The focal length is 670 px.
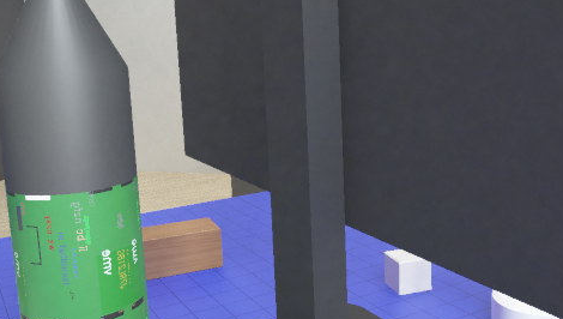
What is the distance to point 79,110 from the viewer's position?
1.419 ft

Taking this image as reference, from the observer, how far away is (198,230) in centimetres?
72.2

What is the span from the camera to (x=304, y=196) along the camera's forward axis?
0.42 meters

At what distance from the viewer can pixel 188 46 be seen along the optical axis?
642 millimetres

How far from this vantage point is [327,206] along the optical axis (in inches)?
16.51

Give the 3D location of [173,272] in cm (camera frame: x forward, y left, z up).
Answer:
(71.6, 11.4, -11.9)

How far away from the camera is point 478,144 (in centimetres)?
31.3

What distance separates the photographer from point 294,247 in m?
0.44

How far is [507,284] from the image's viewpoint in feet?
1.01

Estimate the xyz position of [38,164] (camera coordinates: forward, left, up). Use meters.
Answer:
(0.435, 0.155, -0.003)
